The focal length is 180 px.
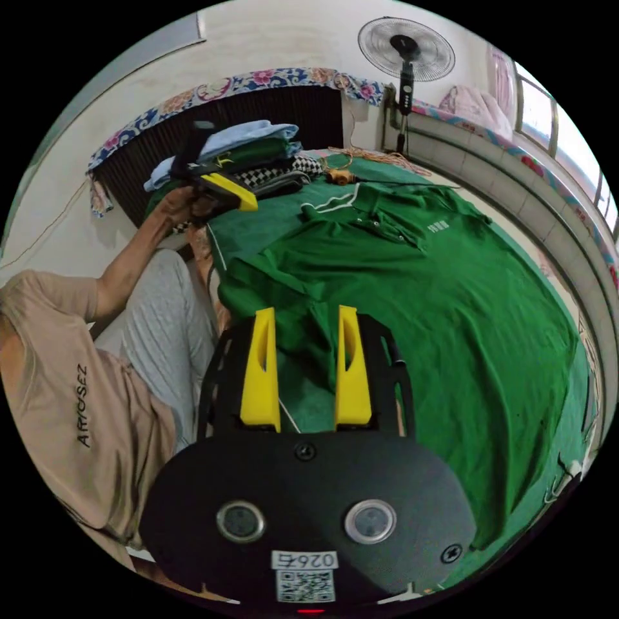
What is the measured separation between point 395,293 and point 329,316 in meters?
0.122

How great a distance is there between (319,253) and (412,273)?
0.180m

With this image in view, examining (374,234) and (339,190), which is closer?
(374,234)

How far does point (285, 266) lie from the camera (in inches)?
13.17

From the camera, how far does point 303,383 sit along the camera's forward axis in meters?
0.240

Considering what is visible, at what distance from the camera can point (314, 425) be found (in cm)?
21.2

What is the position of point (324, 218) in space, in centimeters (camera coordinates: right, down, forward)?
(2.7, -21.3, 38.1)

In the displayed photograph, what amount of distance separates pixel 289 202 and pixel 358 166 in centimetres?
41.5

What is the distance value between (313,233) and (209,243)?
0.296m

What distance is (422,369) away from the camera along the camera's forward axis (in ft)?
0.756

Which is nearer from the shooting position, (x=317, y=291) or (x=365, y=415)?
(x=365, y=415)

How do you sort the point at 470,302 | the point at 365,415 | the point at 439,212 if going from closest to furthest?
the point at 365,415 → the point at 470,302 → the point at 439,212

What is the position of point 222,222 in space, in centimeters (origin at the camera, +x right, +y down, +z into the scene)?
(-26.8, -26.8, 46.7)

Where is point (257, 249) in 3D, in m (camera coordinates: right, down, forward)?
(-0.122, -0.138, 0.382)

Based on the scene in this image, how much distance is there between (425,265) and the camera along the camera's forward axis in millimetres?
307

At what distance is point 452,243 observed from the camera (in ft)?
1.116

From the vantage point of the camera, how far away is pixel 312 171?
0.518 m

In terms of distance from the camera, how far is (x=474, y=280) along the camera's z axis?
28.7 cm

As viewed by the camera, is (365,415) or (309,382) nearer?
(365,415)

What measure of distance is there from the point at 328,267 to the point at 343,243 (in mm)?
75

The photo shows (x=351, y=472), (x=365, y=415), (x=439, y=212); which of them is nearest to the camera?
(x=351, y=472)

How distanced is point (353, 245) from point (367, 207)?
17.4cm

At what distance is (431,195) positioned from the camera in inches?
17.53
